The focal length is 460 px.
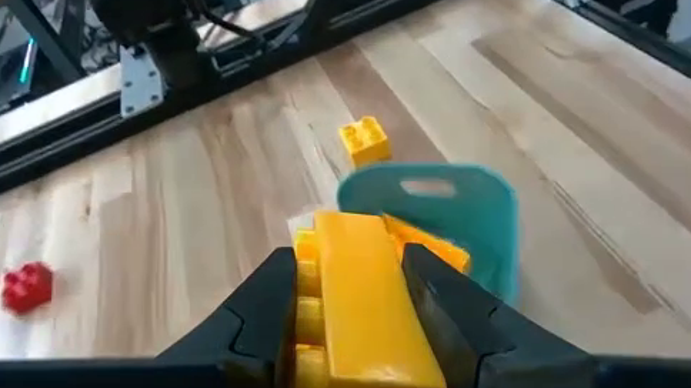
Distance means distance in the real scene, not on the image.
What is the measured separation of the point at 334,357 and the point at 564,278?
245 millimetres

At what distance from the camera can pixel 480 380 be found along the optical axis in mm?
64

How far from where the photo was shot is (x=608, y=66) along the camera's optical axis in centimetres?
38.6

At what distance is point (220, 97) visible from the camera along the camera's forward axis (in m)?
0.494

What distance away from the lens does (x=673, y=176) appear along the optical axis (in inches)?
12.19

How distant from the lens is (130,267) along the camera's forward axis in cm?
36.5

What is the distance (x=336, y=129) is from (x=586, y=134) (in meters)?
0.194

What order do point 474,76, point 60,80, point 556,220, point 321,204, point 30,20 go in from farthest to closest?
point 60,80
point 30,20
point 474,76
point 321,204
point 556,220

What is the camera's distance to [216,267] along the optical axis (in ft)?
1.134

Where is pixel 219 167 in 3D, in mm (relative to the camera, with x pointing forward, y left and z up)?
(420, 118, 24)

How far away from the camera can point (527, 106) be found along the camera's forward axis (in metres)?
0.378

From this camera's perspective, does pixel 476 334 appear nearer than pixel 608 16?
Yes

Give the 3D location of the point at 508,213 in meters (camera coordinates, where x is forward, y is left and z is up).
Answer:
(0.255, -0.086, -0.010)

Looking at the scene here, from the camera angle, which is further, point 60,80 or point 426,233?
point 60,80

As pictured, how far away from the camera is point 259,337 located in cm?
6.4

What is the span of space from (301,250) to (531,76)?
0.351 metres

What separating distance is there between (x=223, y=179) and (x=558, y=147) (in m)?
0.271

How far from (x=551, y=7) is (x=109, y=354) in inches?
19.15

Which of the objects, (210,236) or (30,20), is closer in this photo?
(210,236)

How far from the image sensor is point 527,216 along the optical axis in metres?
0.314

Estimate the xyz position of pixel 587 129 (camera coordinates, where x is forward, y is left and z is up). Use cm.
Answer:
(34.9, -17.4, 4.7)

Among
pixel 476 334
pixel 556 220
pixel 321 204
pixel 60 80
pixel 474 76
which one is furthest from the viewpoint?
pixel 60 80

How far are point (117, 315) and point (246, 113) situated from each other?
0.745ft
